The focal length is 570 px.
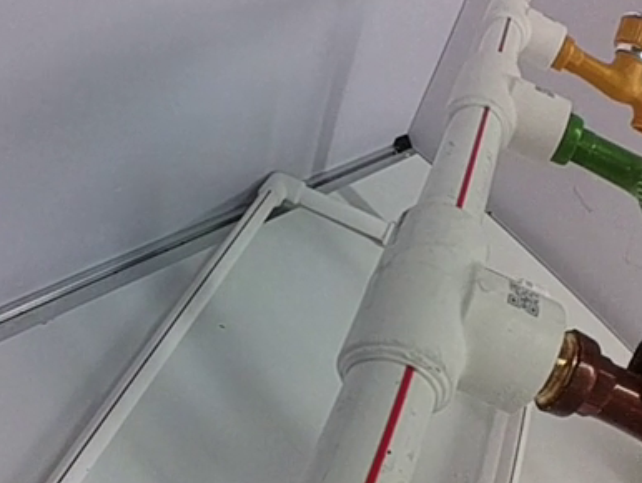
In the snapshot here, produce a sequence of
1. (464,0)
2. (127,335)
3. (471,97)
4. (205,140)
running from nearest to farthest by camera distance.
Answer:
(471,97)
(127,335)
(205,140)
(464,0)

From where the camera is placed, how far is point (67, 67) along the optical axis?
1.406 ft

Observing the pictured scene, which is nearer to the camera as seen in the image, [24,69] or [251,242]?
[24,69]

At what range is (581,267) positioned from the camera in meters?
0.805

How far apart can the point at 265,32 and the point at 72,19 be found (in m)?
0.228

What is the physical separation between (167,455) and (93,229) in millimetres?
260

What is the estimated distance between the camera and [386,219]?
80.9 cm

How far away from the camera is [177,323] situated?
57.0cm

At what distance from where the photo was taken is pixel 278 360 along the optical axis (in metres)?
0.596

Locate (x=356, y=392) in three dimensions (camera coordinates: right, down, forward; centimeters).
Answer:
(0.9, 3.6, 13.5)

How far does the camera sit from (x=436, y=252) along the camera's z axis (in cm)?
16.6

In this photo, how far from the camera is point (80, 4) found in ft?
1.301

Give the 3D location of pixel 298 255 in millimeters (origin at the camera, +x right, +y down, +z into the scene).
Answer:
(-28, 18, 708)

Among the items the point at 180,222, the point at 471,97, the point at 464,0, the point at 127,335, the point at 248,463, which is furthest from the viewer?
the point at 464,0

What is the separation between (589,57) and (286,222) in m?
0.457

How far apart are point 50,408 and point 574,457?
59.1 centimetres

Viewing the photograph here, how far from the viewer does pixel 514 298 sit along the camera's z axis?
0.532 ft

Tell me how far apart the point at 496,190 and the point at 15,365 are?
0.724 m

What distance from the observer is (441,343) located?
144mm

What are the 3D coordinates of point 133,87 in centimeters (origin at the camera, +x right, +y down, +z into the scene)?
(-17.4, -14.5, 49.9)

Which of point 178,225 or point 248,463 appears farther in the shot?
point 178,225

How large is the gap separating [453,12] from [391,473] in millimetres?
844

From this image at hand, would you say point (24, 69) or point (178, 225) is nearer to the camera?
point (24, 69)
